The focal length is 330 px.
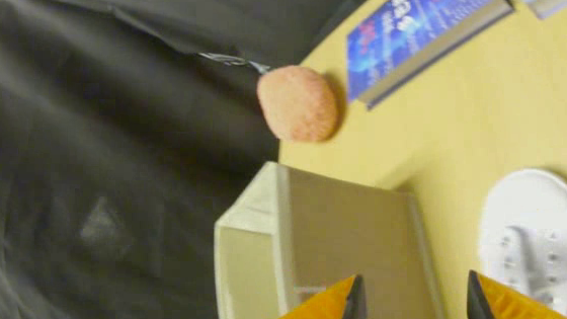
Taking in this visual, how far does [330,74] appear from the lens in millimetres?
675

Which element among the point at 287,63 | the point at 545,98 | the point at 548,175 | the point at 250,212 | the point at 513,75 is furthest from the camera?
the point at 287,63

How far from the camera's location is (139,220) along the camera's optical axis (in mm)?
703

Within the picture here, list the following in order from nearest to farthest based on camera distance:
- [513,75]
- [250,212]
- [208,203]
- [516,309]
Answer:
[516,309]
[513,75]
[250,212]
[208,203]

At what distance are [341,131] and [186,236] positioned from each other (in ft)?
1.487

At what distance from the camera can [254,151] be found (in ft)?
2.969

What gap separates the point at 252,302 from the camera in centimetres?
40.1

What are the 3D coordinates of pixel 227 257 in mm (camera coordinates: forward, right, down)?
(422, -82, 143)

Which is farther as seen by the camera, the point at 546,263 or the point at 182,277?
the point at 182,277

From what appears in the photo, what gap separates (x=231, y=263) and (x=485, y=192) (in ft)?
1.069

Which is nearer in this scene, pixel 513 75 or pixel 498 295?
pixel 498 295

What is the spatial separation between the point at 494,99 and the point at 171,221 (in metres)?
0.698

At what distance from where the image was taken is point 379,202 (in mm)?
329

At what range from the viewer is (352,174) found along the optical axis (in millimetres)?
491

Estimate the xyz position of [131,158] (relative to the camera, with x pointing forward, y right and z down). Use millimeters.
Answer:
(748, -378, -1)

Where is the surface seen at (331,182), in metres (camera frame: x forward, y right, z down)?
(0.312, 0.045, 0.025)

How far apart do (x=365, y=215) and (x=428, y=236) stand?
3.35 inches

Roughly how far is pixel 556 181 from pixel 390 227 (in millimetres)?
174

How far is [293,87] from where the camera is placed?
56.4 centimetres

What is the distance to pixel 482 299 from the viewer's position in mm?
99

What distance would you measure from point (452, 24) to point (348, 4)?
526 millimetres

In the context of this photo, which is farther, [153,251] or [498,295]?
[153,251]

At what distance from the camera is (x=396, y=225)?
12.73 inches
